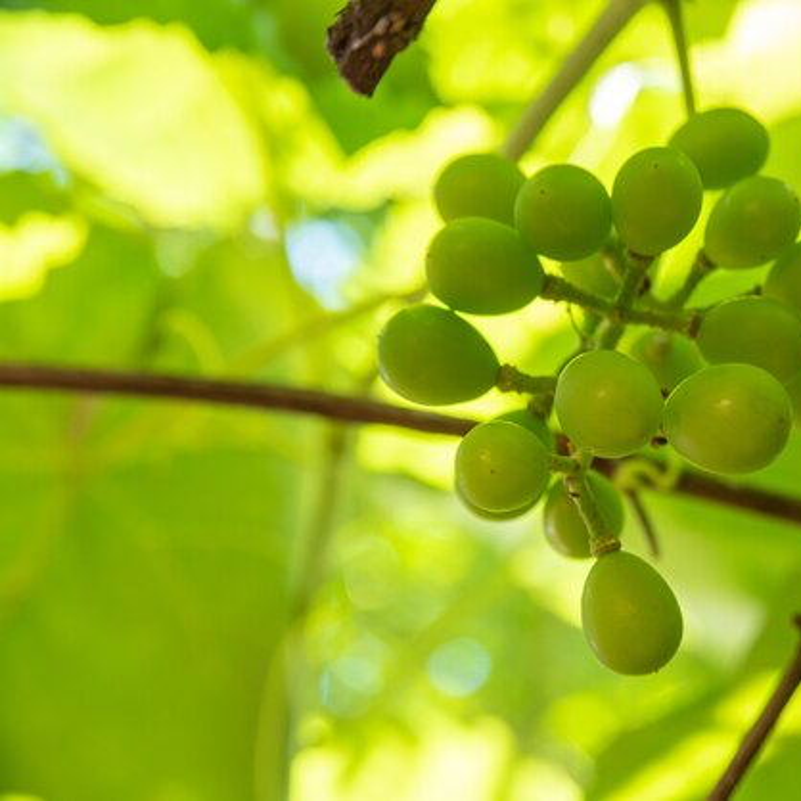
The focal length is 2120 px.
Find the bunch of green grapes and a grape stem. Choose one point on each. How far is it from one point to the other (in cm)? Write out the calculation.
Bunch of green grapes: at (677, 343), depth ~ 33.2 cm
Grape stem: at (616, 311), depth ~ 31.8 cm
Offset across the image ~ 1.1 cm
Depth offset = 33.2 - 31.8 = 1.4 cm
Total distance = sqrt(offset across the image**2 + depth offset**2) = sqrt(1.1**2 + 1.4**2) = 1.8 cm
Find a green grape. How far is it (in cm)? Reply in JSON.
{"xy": [729, 418], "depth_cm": 29.0}
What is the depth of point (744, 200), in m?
0.325
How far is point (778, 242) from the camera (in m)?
0.328
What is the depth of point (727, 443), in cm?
29.1
